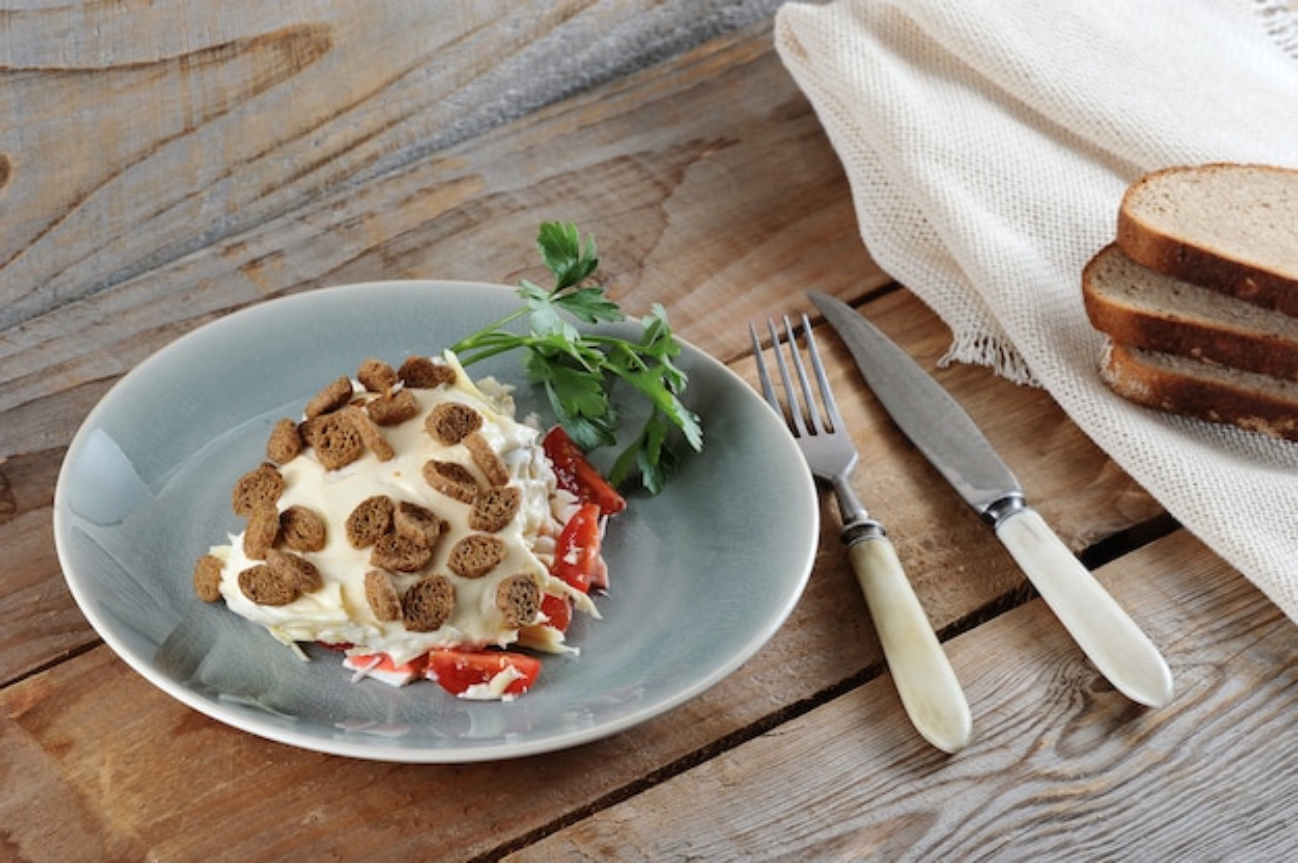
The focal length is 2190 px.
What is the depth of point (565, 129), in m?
1.039
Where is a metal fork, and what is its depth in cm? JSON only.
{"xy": [865, 544], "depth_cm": 78.2}
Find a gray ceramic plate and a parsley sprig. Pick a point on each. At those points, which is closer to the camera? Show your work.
Gray ceramic plate: pixel (260, 687), depth ≈ 70.8 cm
Parsley sprig: pixel (596, 362), depth ≈ 82.2 cm
Depths: 70.8 < 82.2
Closer: gray ceramic plate
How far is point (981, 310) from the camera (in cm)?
91.7
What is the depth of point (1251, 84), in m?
1.028
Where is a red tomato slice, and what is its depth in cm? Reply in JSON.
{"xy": [482, 669], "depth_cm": 71.4}
